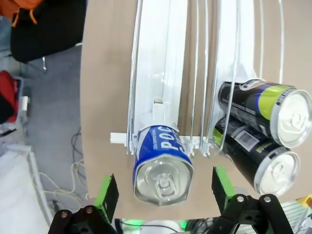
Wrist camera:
How far from the camera would you say the blue can located at (163, 163) is? -> 12.7 cm, roughly.
How far from the camera would you say point (90, 179) is? -> 29.0 cm, roughly.
How far from the camera would you say point (82, 202) is? -> 133.1 cm, roughly.
